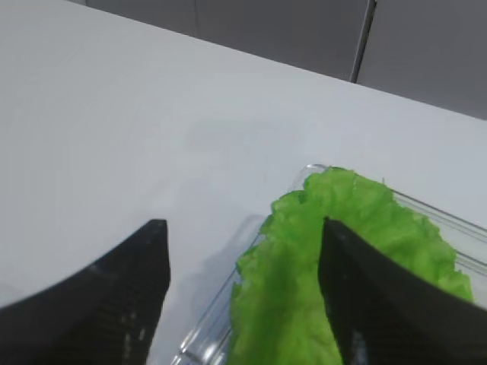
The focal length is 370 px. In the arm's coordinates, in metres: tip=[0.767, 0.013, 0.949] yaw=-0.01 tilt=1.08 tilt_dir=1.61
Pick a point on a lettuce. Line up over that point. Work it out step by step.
Lettuce: pixel (279, 322)
Going straight down, the gripper lands at: (247, 266)
Gap right in the picture ≈ 0.011 m
Gap up in the picture ≈ -0.013 m
Picture right, in the arm's axes = (cos(yaw), sin(yaw)) = (cos(-0.01), sin(-0.01)) = (1.000, -0.010)
Picture up, in the arm's axes = (-sin(yaw), cos(yaw)) = (0.010, 1.000)
Move = gap right * picture right + gap up * picture up = 0.011 * (1.000, -0.010) + (-0.013) * (0.010, 1.000) = (0.011, -0.013) m
Goal = tip + move = (0.767, 0.013) + (0.011, -0.013) = (0.778, 0.000) m
Length of the move = sqrt(0.011^2 + (-0.013)^2) = 0.017 m
Already lined up (within 0.02 m)? 0.017 < 0.02, so yes
